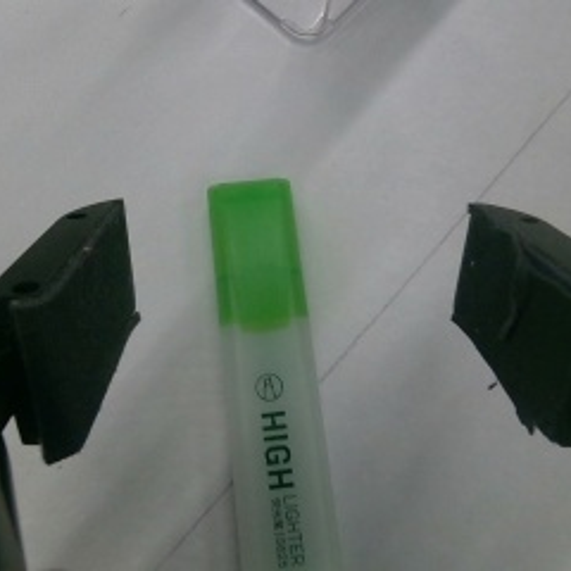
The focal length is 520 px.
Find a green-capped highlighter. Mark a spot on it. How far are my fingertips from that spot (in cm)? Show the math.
Where the fingertips would meet: at (284, 263), depth ~ 10.8 cm
Green-capped highlighter: at (289, 529), depth ~ 12.6 cm
Forward = object depth - fingertip depth = 12.6 - 10.8 = 1.8 cm
Right of the fingertips ~ 0.2 cm
Down from the fingertips ~ 6.4 cm
Distance = sqrt(forward**2 + right**2 + down**2) = sqrt(1.8**2 + 0.2**2 + 6.4**2) = 6.7 cm
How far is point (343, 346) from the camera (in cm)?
14.7
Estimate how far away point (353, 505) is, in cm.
14.0
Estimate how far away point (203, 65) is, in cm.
16.2
